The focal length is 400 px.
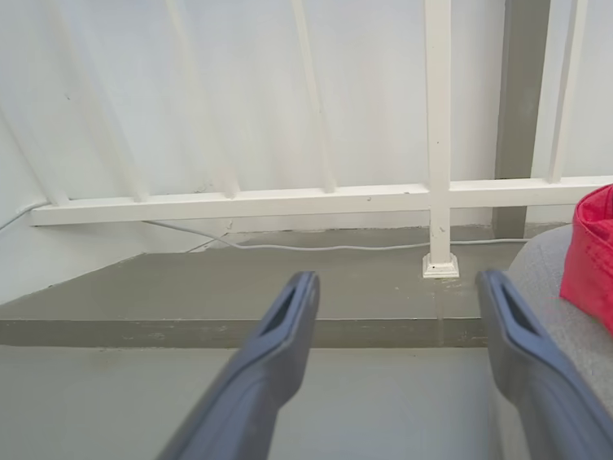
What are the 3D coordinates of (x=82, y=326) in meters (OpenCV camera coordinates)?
(-0.451, 0.199, 0.892)

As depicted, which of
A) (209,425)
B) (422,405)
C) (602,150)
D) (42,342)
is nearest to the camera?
(209,425)

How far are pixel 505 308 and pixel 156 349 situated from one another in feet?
2.898

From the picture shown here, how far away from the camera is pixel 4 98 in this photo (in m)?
0.835

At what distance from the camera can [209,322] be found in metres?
0.803

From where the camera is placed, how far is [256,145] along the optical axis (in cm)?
102.8

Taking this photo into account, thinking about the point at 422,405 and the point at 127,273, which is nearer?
the point at 422,405

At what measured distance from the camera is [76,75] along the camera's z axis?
2.929 feet

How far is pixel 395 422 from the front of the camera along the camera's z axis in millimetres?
594

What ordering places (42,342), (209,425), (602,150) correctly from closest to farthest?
(209,425), (602,150), (42,342)

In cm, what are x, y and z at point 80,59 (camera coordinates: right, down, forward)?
(-37.6, -28.5, 75.3)

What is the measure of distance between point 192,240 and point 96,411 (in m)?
0.460

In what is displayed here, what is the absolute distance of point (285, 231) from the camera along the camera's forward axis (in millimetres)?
1098

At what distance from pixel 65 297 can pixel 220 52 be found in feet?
2.097

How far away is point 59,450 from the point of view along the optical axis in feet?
2.295

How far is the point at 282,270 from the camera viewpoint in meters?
0.901

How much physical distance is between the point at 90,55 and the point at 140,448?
66.3 cm

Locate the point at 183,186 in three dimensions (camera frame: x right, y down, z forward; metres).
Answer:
(-0.318, -0.111, 1.138)

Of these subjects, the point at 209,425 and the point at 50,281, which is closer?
the point at 209,425

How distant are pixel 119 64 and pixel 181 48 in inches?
15.57

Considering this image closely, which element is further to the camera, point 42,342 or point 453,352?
point 42,342

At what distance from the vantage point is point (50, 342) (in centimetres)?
94.2

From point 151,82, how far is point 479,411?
98.1 centimetres
